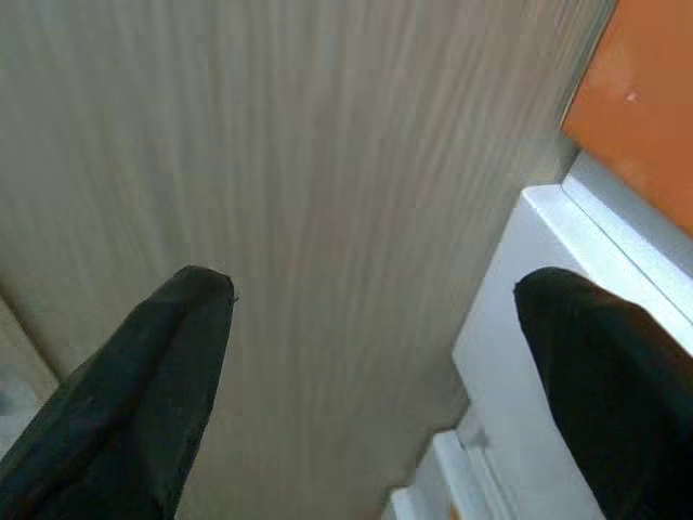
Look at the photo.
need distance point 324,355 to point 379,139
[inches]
5.3 inches

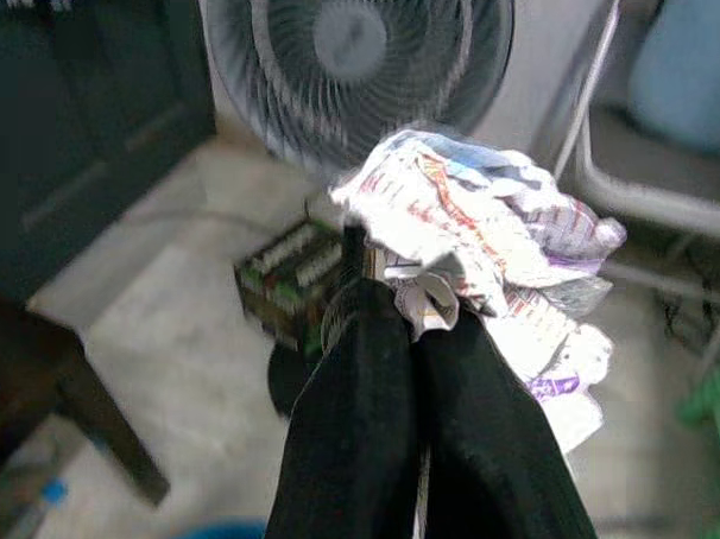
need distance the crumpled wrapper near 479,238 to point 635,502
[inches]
37.0 inches

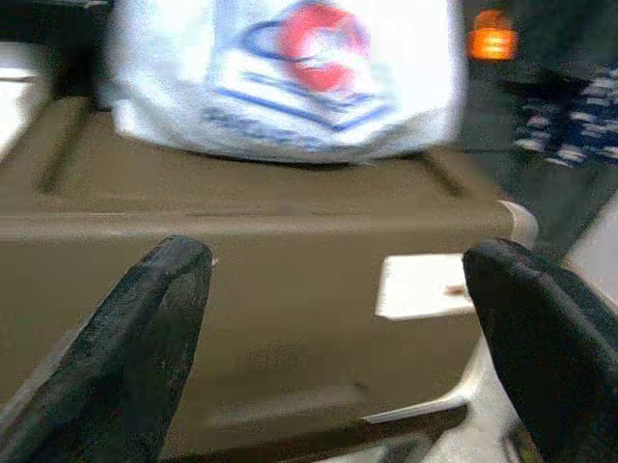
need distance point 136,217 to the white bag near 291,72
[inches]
5.8 inches

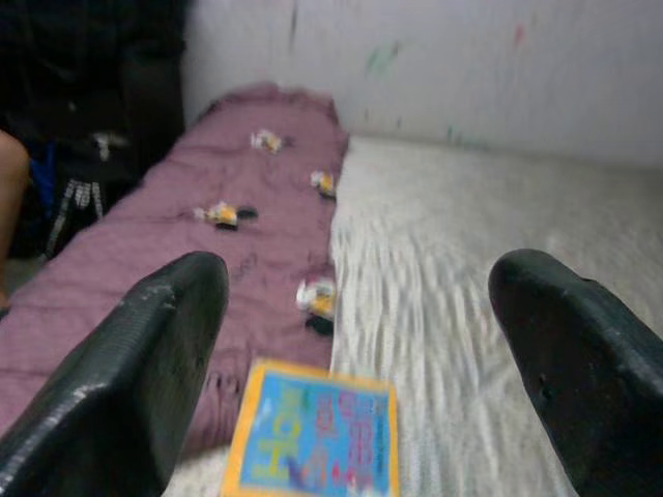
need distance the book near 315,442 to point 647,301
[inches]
27.7 inches

